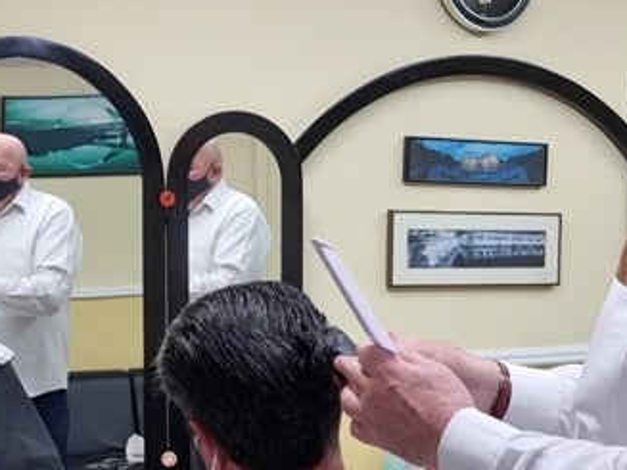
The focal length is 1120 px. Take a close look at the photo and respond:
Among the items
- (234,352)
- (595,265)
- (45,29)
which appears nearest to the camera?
(234,352)

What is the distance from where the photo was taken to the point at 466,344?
2.72 meters

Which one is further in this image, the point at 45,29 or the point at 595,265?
the point at 595,265

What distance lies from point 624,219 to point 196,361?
1.75m

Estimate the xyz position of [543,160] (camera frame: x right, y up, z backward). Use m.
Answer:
(0.57, 0.19, -2.75)

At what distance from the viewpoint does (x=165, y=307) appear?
2468 millimetres

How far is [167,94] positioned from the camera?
2462mm

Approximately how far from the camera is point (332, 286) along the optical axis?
263cm

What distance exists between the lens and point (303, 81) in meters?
2.54

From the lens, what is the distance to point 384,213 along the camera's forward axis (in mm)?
2623

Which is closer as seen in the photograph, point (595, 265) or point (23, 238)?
point (23, 238)

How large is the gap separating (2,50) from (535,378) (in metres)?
1.39

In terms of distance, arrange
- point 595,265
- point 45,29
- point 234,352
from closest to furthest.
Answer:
point 234,352
point 45,29
point 595,265

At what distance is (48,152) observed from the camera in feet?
7.86

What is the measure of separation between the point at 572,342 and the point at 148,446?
3.58ft

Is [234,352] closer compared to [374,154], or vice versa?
[234,352]

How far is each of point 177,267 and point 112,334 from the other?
20cm

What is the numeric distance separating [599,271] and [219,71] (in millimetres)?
1100

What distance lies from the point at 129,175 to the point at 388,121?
23.9 inches

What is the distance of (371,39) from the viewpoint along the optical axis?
2581 millimetres

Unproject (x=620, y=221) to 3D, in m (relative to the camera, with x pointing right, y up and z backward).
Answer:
(0.79, 0.04, -2.84)

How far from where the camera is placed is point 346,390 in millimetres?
1234

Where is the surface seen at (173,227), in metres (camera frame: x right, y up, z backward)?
(-0.30, 0.02, -2.46)
